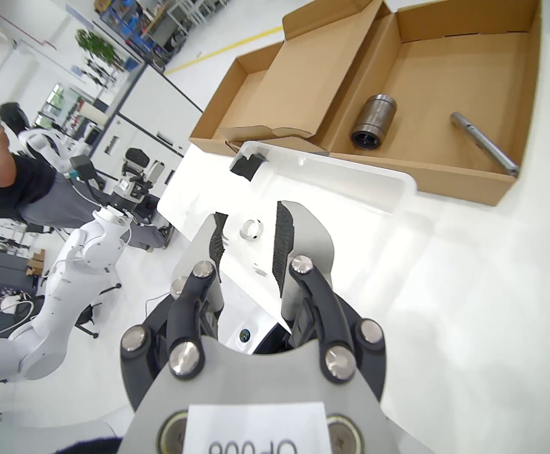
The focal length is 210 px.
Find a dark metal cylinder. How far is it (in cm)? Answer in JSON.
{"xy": [374, 121], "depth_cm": 31.4}
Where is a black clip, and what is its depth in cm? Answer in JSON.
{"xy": [248, 166], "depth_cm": 40.9}
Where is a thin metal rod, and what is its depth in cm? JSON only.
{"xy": [483, 143], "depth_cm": 22.4}
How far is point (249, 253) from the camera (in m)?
0.428
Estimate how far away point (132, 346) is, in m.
0.065
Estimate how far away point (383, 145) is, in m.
0.338
